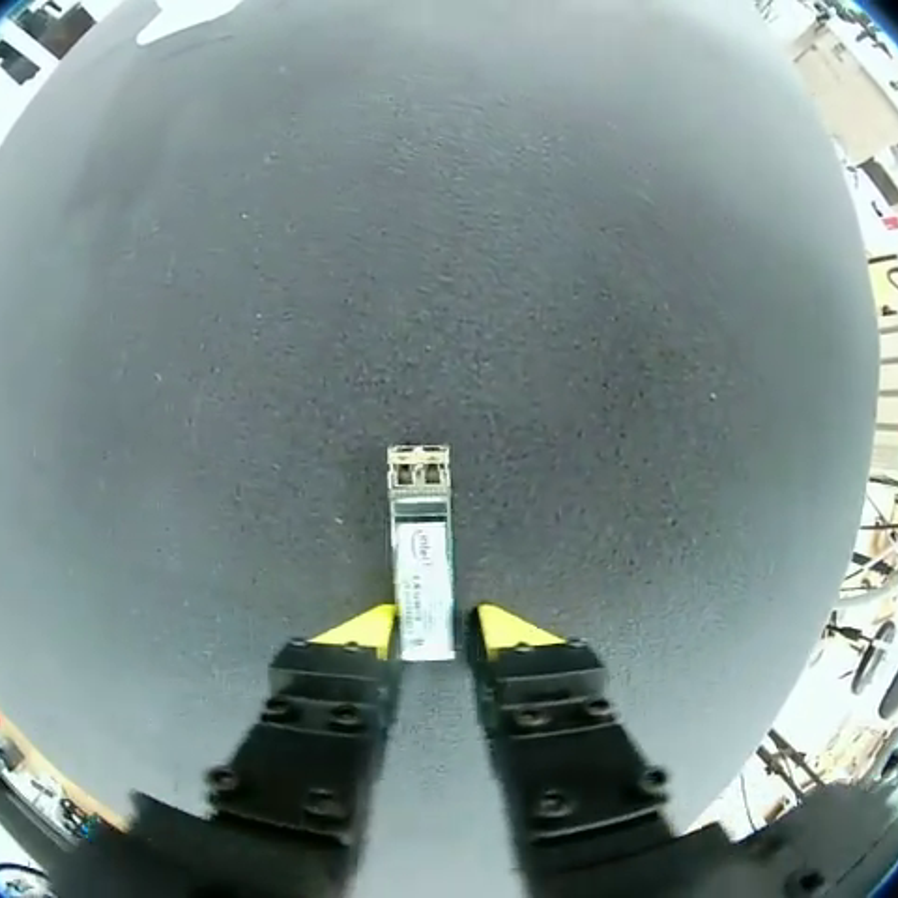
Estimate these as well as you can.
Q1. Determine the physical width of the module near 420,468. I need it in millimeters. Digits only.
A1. 14

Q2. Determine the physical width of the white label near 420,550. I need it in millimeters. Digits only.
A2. 14

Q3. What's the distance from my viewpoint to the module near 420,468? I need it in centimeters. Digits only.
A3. 9.2

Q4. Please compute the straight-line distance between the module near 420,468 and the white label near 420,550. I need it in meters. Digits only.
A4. 0.020

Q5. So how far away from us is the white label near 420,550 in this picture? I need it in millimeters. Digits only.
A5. 93

